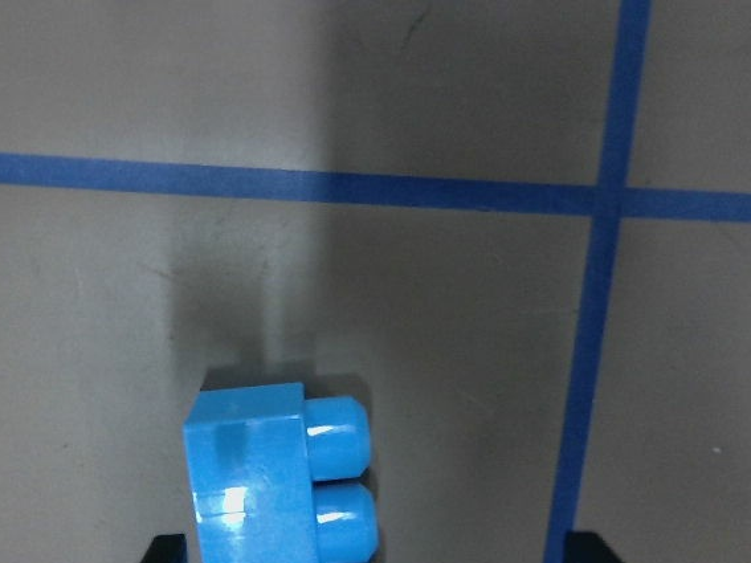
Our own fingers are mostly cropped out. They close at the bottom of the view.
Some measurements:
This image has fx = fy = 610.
Along the approach direction, how far must the gripper still advance to reach the blue block in mm? 30
Find the left/right offset of the blue block relative to the tips of the gripper. (Unit: mm) left: 26
